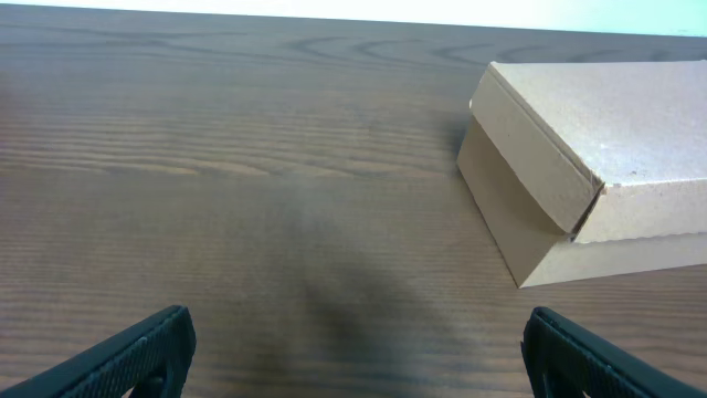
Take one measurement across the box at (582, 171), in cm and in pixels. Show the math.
True size ≈ 15.9 cm
Opposite edges: (581, 64), (583, 278)
Apparent size = √((583 - 581)² + (278 - 64)²) = 214 px
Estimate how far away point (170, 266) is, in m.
0.250
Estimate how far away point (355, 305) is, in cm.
23.9
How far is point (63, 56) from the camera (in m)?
0.430
